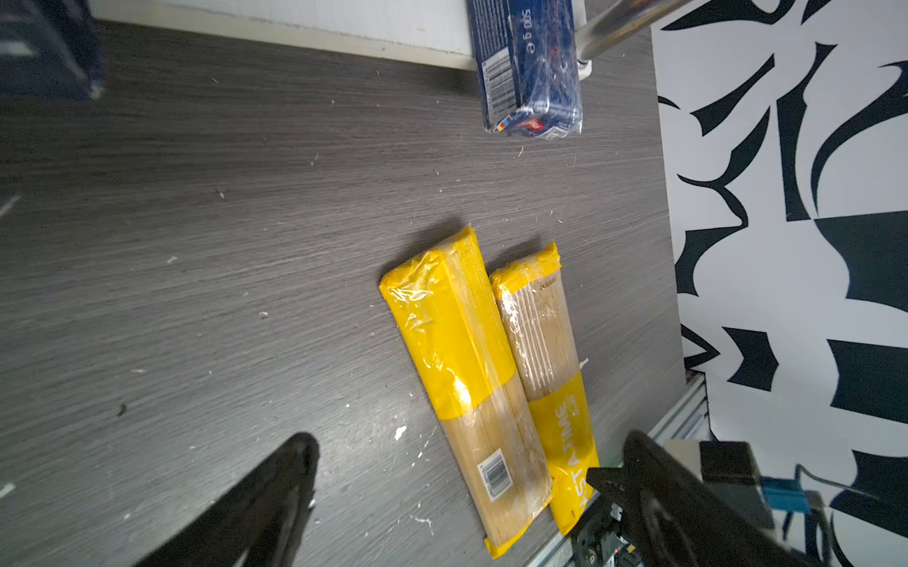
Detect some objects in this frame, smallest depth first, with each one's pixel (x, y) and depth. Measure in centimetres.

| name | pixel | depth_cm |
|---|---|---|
| blue pasta box | [525, 53] | 19.7 |
| yellow pasta package | [440, 300] | 24.4 |
| yellow pasta package | [528, 292] | 30.8 |

